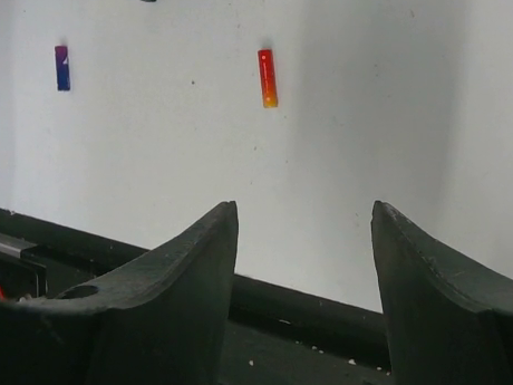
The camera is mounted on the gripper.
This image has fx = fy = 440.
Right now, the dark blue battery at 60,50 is 38.0 cm from the gripper tips.
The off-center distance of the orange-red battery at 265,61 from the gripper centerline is 2.9 cm left.
